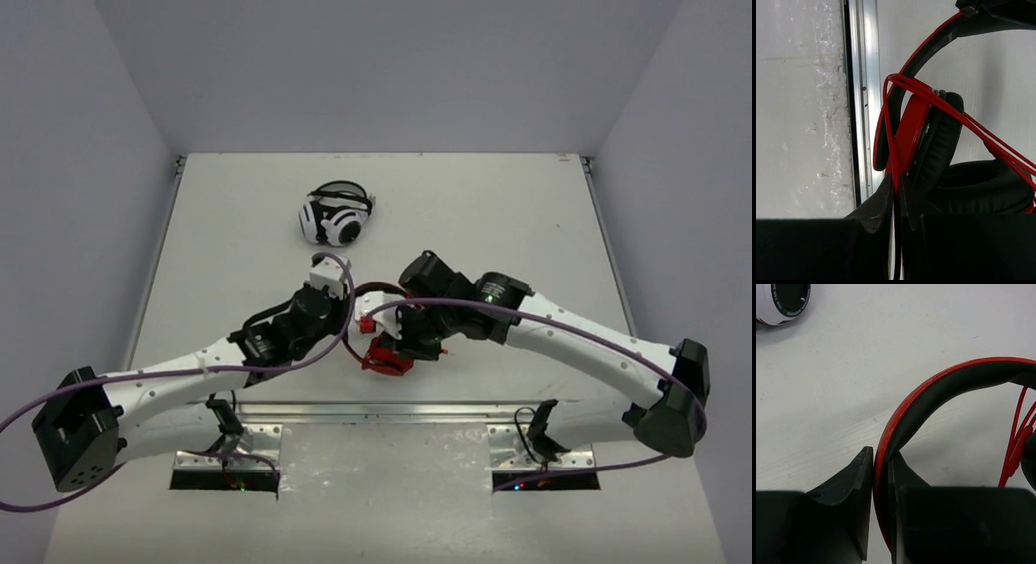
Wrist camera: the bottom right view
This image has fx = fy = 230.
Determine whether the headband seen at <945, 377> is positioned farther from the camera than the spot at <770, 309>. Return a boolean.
False
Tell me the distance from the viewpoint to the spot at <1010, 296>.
Around 37.9 centimetres.
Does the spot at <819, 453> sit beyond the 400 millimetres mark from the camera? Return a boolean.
False
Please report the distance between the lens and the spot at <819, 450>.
27.3 centimetres from the camera.
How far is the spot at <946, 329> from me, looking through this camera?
Approximately 34.4 centimetres.
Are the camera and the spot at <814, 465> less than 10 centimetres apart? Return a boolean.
False
